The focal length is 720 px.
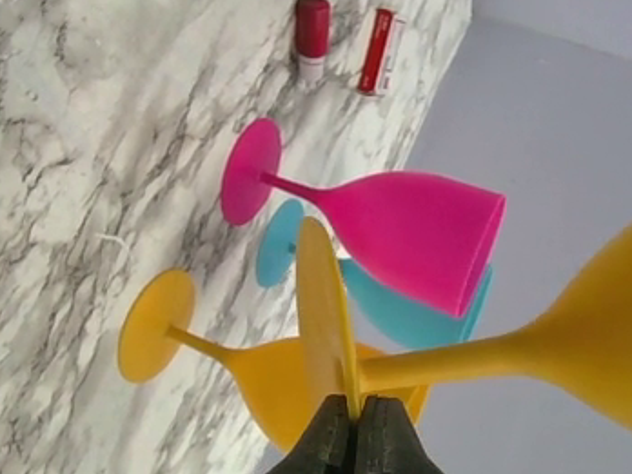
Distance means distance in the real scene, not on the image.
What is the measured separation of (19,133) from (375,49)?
372 mm

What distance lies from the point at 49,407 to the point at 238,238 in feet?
0.595

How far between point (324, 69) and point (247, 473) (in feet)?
1.305

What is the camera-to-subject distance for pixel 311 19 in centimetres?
47.1

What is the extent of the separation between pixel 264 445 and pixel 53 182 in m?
0.468

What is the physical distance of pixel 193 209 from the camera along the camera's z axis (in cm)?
43.9

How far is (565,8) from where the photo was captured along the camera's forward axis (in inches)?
34.53

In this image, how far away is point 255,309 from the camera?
58.2cm

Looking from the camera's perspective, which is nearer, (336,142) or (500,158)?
(336,142)

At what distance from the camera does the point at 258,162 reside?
1.611 feet

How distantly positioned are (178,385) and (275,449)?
0.282 meters

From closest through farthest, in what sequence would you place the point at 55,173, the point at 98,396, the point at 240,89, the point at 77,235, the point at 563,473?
the point at 55,173 → the point at 77,235 → the point at 98,396 → the point at 240,89 → the point at 563,473

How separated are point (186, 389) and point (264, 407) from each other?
0.139 metres

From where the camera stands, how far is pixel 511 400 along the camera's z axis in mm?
735

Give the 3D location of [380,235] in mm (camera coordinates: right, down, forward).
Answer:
(39, -1, 429)

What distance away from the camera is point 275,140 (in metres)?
0.505

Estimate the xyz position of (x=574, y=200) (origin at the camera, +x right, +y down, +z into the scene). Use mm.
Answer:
(304, -44, 824)

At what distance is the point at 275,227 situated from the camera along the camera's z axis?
55.5 centimetres

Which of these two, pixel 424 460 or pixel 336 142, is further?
pixel 336 142

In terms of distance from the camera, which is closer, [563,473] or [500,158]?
[563,473]

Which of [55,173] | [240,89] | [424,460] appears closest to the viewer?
[424,460]

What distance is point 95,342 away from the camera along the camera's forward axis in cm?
39.2

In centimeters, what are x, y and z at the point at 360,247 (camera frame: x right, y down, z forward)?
(2.8, 0.7, 44.2)
